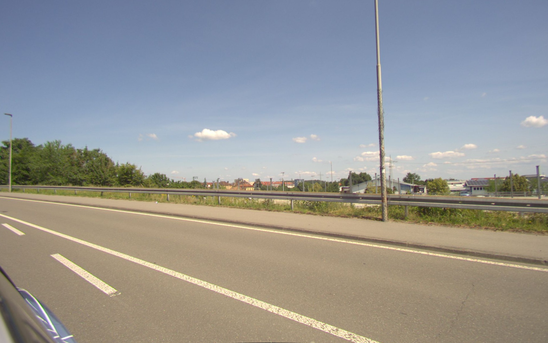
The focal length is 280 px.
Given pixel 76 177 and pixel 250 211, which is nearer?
pixel 250 211

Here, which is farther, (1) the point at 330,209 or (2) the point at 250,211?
(2) the point at 250,211

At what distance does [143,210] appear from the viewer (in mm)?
12393

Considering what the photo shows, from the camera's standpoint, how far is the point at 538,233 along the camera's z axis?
627 centimetres

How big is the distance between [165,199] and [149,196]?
212 cm

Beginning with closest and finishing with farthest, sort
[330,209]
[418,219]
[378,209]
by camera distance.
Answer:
1. [418,219]
2. [378,209]
3. [330,209]

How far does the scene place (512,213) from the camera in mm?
7383

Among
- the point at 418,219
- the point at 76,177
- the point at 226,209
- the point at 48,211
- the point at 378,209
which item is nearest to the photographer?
the point at 418,219

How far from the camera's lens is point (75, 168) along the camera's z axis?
31.2 m

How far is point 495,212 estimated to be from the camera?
7.79 m

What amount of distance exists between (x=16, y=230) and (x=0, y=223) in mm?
2177

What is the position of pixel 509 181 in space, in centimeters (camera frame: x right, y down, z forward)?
(6241, 287, 7427)

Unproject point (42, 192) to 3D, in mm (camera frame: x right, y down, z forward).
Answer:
(-21981, 2082, 27477)

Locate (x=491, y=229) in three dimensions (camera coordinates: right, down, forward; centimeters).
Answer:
(524, 135, 673)

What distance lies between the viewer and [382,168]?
8.18 metres

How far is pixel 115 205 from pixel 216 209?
6443 mm

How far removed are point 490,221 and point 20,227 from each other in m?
13.4

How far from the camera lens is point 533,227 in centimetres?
668

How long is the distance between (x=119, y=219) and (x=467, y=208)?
36.0 feet

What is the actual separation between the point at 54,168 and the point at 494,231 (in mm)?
38692

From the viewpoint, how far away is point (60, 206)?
16.2 metres

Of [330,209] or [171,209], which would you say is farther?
[171,209]

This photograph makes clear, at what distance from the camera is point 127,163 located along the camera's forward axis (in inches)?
866
